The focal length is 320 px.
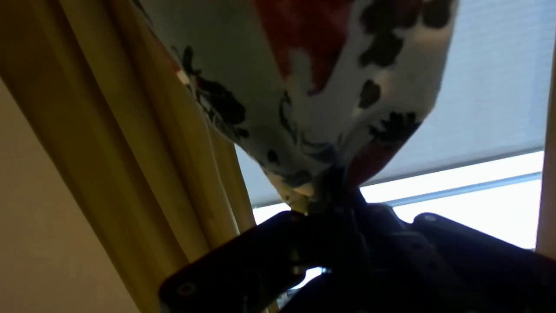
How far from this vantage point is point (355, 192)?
13.9 cm

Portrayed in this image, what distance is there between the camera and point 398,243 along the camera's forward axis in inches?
3.84

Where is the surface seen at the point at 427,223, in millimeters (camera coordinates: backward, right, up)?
(-117, 54, -24)

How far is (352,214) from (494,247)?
4.6 centimetres

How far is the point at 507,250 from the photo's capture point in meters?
0.102

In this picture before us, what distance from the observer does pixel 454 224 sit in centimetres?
11.5

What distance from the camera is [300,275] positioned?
121 millimetres

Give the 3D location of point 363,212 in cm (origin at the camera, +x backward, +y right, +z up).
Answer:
(-12.5, 3.3, -2.2)

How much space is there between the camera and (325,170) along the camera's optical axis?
11.5 cm

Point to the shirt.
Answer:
[312,87]

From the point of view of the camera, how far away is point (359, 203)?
0.435 feet

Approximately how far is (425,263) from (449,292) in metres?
0.014

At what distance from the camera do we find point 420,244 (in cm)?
9.7
